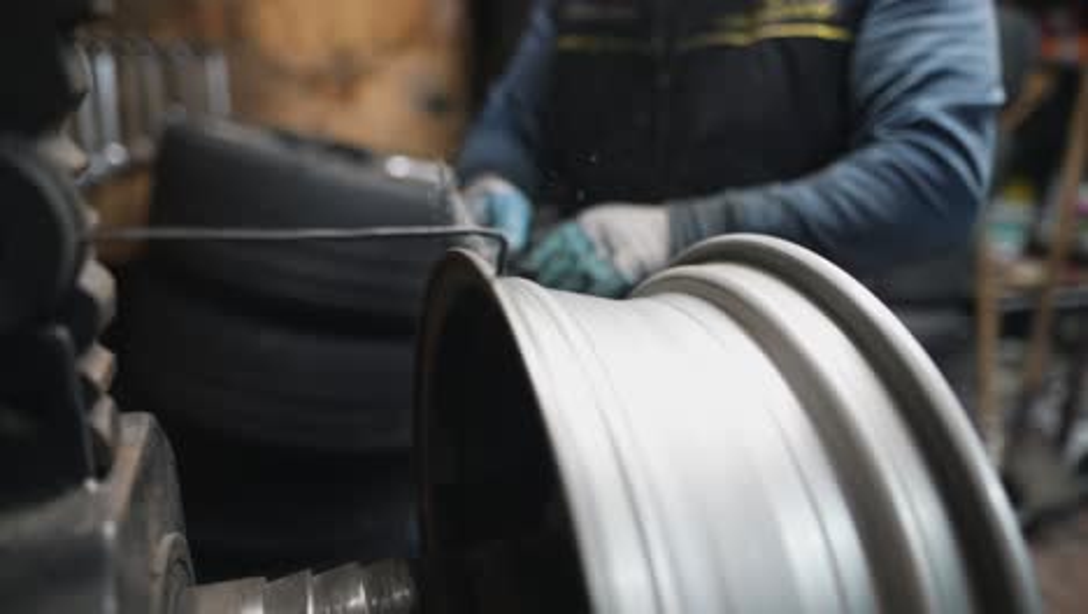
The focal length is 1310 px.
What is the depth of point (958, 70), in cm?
110.6
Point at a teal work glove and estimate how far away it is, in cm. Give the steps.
Position in the image: (603, 250)
Edges: (526, 270), (668, 231)
Size in the image = sqrt((668 - 526)^2 + (270 - 231)^2) = 147 px
Real size ≈ 12.6 cm
Distance from the camera = focal length * real size / size in the image = 1310 * 12.6 / 147 = 112.3 cm
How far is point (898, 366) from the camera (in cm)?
80.4
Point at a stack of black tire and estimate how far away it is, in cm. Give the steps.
Position in the image: (284, 347)
Edges: (270, 133), (294, 566)
Size in the image = sqrt((294 - 270)^2 + (566 - 133)^2) = 434 px
Real size ≈ 51.5 cm
Distance from the camera = focal length * real size / size in the image = 1310 * 51.5 / 434 = 155.4 cm
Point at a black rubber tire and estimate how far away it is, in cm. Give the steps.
Position in the image: (296, 201)
Edges: (156, 175), (431, 266)
Size in the image = sqrt((431 - 156)^2 + (266 - 175)^2) = 290 px
Real size ≈ 34.2 cm
Distance from the camera = focal length * real size / size in the image = 1310 * 34.2 / 290 = 154.5 cm
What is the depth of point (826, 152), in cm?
113.4
